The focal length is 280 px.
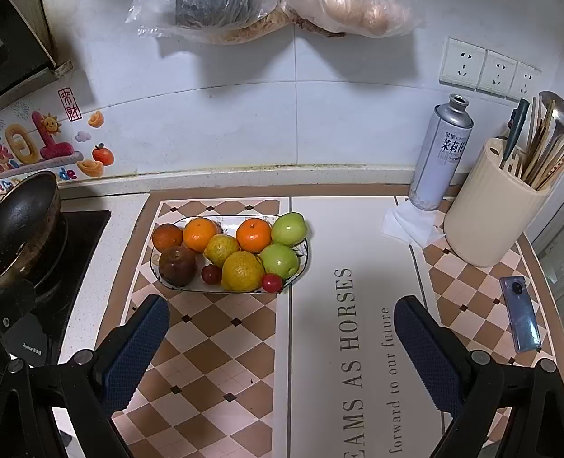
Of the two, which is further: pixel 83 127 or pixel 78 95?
pixel 83 127

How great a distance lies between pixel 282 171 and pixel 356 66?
10.31 inches

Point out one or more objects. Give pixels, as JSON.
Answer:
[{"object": "phone", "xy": [520, 314]}]

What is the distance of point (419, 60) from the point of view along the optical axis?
1.225 ft

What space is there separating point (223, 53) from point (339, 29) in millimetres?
198

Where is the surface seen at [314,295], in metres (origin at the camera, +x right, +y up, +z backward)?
(0.052, -0.106, -0.438)

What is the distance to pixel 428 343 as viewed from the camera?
0.275 feet

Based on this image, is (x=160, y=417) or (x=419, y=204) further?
(x=419, y=204)

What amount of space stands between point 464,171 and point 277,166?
443 mm

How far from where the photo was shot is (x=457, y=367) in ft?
0.216

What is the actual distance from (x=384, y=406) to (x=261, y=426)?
0.172 metres

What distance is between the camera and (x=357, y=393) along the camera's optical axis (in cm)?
33.5

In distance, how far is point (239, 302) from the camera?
43.5cm

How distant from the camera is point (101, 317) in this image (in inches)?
16.28

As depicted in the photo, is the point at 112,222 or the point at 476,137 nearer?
the point at 476,137

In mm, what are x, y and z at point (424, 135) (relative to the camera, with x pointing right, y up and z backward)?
(294, 190, -500)

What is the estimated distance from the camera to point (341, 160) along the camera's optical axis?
0.561 m

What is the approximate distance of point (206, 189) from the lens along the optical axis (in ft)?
1.984
